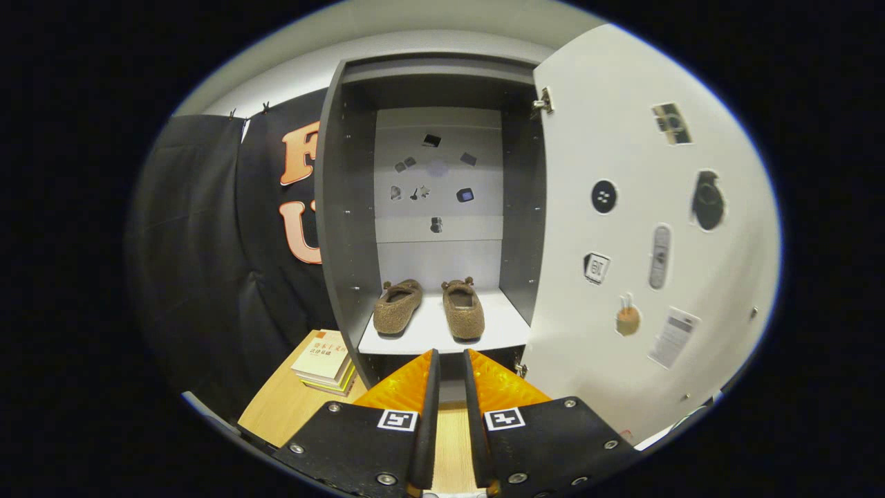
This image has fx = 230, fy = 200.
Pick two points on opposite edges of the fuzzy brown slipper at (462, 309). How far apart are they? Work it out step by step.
Physical size ≈ 7.0 cm
Edge pixels: (445, 314), (481, 305)
Size in pixels = √((481 - 445)² + (314 - 305)²) = 37 px
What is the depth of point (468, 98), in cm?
41.8
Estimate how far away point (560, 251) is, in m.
0.284
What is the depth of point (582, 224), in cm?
23.3
